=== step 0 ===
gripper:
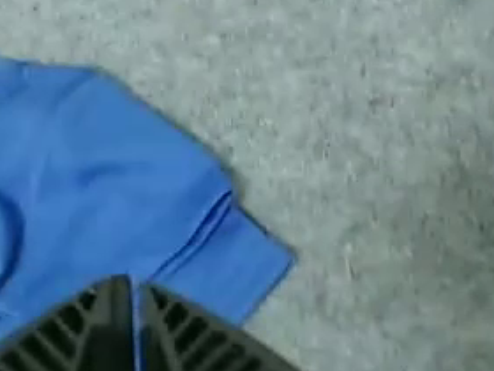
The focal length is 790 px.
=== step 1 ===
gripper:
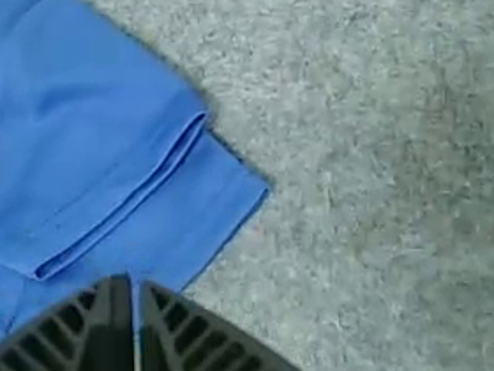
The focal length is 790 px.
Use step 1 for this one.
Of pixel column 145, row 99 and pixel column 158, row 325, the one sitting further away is pixel column 145, row 99.
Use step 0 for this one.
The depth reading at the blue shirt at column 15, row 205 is 370 millimetres.
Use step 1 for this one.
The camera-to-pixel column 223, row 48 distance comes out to 356 millimetres.
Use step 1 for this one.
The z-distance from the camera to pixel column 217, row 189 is 333 millimetres.
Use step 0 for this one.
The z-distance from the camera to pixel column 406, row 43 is 388 millimetres.
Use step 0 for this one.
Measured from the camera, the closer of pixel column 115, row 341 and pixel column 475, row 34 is pixel column 115, row 341.
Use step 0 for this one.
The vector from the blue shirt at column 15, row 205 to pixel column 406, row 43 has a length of 203 millimetres.
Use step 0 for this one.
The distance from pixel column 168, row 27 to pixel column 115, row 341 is 314 millimetres.
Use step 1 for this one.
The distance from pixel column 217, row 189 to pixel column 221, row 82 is 52 millimetres.
